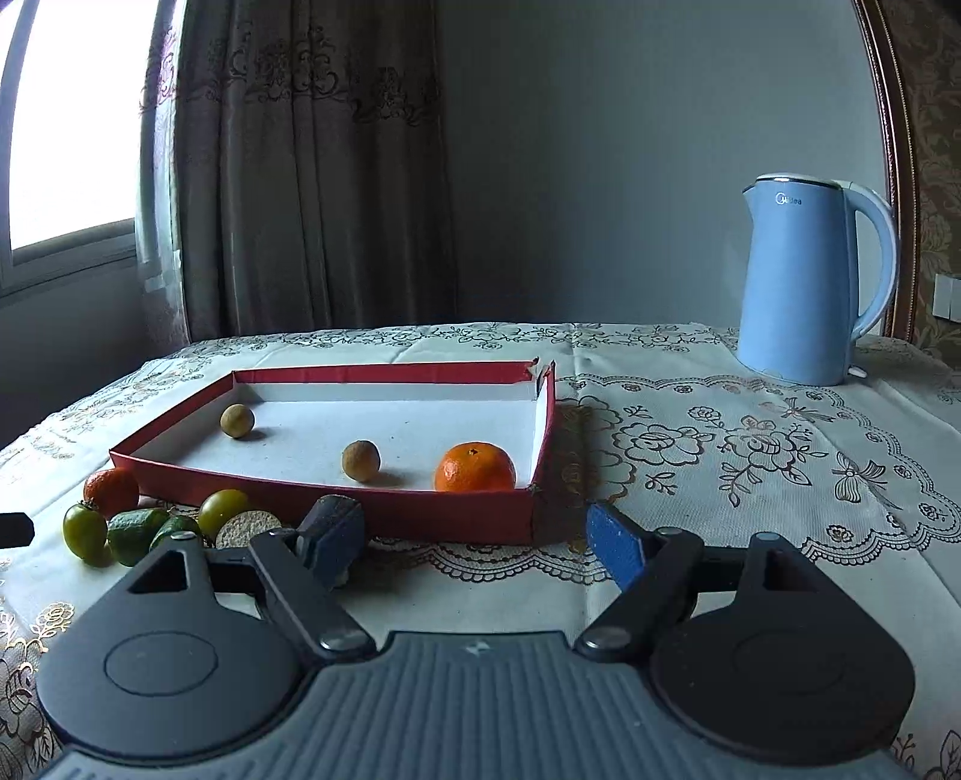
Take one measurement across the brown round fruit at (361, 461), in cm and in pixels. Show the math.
True size ~ 2.5 cm
Endpoints: (342, 461), (380, 461)
Apparent size = 380 - 342 = 38 px
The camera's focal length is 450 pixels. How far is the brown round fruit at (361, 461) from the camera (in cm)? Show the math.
Distance from the camera = focal length * true size / apparent size = 450 * 2.5 / 38 = 29.6 cm
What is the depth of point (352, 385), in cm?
40.7
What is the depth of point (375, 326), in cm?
117.3
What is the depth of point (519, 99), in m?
1.079
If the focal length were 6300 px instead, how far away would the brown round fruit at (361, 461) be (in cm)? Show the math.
Distance from the camera = focal length * true size / apparent size = 6300 * 2.5 / 38 = 414.5 cm
